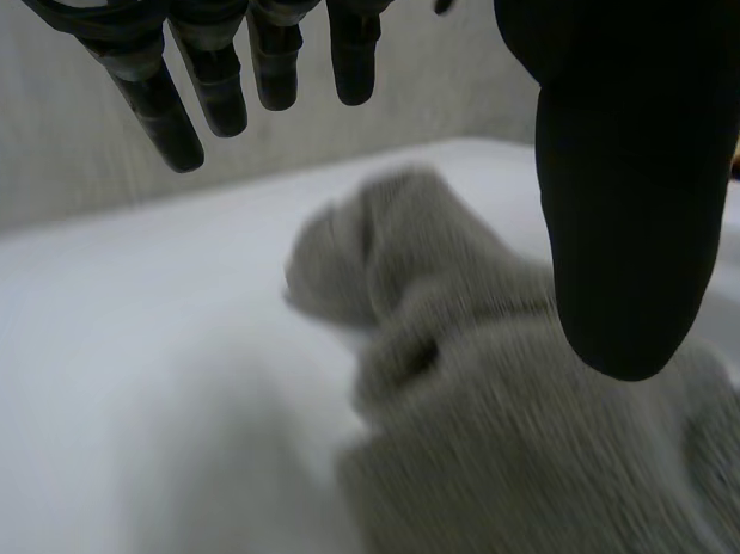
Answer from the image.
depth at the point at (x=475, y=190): 71.2 centimetres.
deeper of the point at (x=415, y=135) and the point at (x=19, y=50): The point at (x=415, y=135).
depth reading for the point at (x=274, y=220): 61.4 centimetres.
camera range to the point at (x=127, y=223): 60.6 centimetres.
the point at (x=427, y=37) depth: 86.2 centimetres.
